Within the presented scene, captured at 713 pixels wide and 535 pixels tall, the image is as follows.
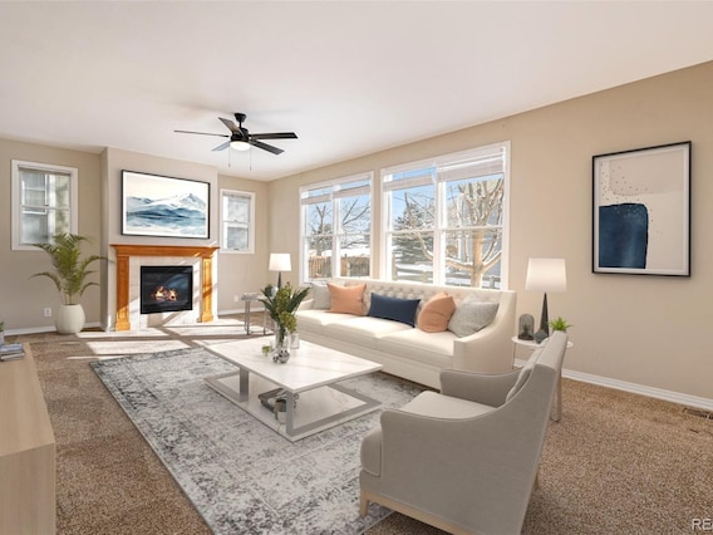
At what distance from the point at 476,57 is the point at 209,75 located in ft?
7.64

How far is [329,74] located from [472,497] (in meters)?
3.33

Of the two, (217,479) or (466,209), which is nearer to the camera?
(217,479)

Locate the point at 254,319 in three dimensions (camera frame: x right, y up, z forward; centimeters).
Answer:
(-187, -96, 712)

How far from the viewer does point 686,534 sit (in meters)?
1.67

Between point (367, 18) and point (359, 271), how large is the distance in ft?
13.1

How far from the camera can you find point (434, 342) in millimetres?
3411

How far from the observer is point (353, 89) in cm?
371

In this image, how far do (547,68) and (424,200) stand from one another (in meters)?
2.24

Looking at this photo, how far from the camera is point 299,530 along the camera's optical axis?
1.72 metres

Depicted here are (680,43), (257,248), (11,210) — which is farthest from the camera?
(257,248)

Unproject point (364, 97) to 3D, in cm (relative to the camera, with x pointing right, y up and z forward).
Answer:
(9, 173, 388)

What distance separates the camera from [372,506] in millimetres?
1891

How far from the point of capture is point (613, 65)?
3079 millimetres

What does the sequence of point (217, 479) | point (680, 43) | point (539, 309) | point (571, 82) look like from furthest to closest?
point (539, 309), point (571, 82), point (680, 43), point (217, 479)

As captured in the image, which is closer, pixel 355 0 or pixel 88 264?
pixel 355 0

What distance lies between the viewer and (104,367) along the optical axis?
4084 mm

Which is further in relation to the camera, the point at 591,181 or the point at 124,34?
the point at 591,181

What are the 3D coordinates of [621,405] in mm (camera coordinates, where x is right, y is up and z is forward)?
(2219, -1147, 3094)

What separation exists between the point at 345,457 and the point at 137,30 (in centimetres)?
329

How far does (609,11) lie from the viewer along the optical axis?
7.94 feet

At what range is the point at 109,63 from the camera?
331cm

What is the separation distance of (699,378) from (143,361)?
5370mm
